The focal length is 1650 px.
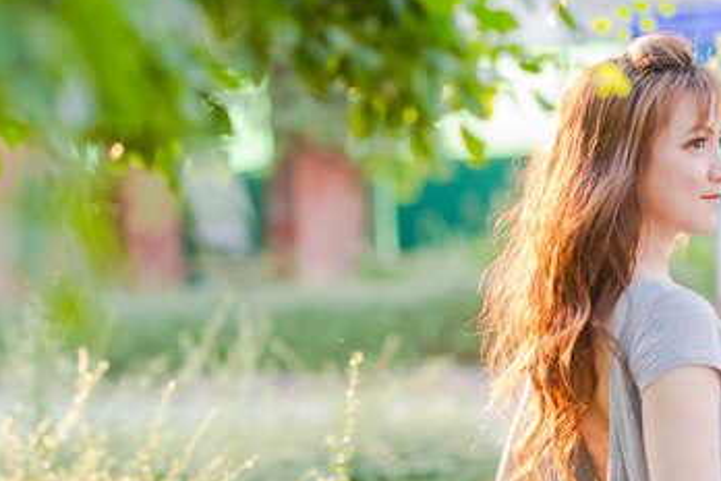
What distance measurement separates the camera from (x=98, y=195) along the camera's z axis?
1.57m

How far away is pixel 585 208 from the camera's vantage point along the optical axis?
7.94ft

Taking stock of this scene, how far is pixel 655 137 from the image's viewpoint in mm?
2427

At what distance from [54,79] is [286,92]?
17608 mm

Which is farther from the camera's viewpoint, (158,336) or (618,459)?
(158,336)

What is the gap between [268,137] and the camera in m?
2.14

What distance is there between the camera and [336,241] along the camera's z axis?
20191 mm

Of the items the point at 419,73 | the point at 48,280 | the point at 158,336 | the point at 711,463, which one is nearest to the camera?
the point at 48,280

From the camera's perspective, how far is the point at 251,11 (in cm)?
222

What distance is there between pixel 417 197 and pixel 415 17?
1785 centimetres

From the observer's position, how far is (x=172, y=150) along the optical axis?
237 cm

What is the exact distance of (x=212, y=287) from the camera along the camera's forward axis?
58.9ft

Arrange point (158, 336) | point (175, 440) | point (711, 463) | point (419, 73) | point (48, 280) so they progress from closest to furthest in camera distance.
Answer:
point (48, 280) → point (711, 463) → point (419, 73) → point (175, 440) → point (158, 336)

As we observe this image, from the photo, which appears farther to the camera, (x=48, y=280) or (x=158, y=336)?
(x=158, y=336)

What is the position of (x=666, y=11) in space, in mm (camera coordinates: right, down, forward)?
(1079, -809, 5889)

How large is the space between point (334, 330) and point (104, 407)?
729 centimetres

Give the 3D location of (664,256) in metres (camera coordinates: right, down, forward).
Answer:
(0.44, 0.02, 2.42)

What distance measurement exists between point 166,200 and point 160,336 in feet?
47.4

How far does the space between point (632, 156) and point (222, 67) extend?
63 cm

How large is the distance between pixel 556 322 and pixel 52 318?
1.25 metres

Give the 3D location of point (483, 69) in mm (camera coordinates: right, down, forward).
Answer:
(231, -321, 3120)

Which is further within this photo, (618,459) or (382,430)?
(382,430)

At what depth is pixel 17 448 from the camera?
625 centimetres
